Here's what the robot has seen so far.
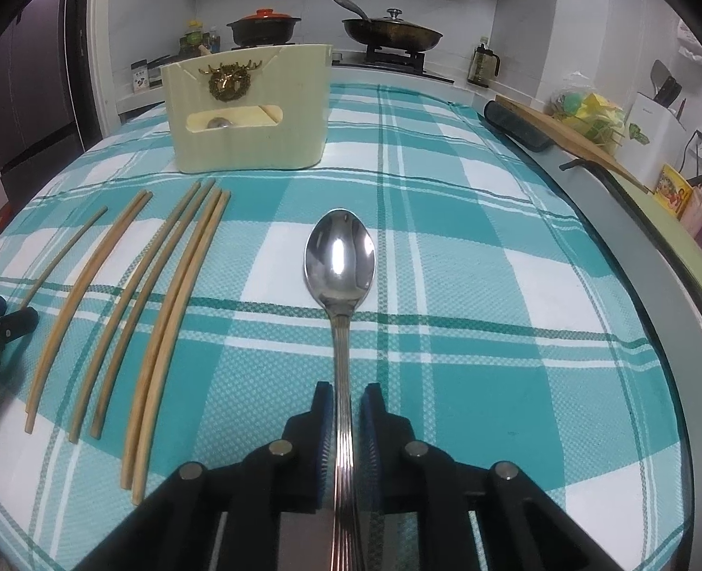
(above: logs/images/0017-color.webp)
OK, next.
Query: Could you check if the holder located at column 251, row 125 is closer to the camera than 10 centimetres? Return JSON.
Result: {"estimate": false}
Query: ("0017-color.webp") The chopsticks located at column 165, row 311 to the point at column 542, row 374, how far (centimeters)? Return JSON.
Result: {"estimate_cm": 20}
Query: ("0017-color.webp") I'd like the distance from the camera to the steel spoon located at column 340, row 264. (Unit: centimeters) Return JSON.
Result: {"estimate_cm": 15}
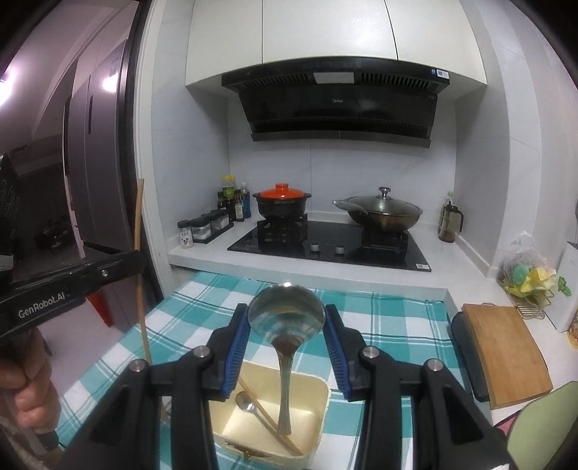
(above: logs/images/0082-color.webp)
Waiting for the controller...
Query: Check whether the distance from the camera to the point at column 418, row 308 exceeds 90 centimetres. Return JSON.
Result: {"estimate": false}
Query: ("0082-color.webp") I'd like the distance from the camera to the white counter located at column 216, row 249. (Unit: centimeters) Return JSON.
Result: {"estimate_cm": 81}
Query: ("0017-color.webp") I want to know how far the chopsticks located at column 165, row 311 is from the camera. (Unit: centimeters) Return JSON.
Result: {"estimate_cm": 13}
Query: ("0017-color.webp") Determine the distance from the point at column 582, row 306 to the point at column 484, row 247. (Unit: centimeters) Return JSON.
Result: {"estimate_cm": 9}
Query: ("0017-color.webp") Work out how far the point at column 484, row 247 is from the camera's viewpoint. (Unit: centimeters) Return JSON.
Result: {"estimate_cm": 20}
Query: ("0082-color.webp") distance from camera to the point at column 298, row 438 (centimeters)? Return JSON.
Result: {"estimate_cm": 25}
